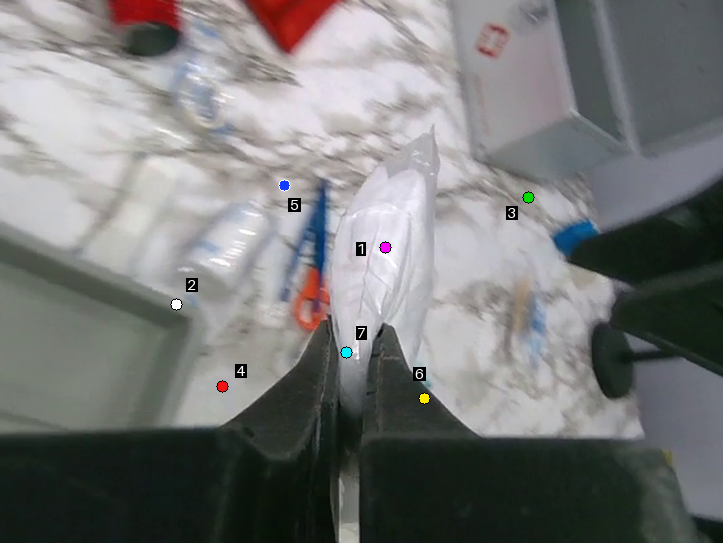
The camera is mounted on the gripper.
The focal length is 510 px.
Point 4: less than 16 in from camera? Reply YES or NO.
YES
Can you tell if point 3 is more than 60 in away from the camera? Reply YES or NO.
NO
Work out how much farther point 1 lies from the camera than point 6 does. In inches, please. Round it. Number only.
2
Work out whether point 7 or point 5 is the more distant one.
point 5
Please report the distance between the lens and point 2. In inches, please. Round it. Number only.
11
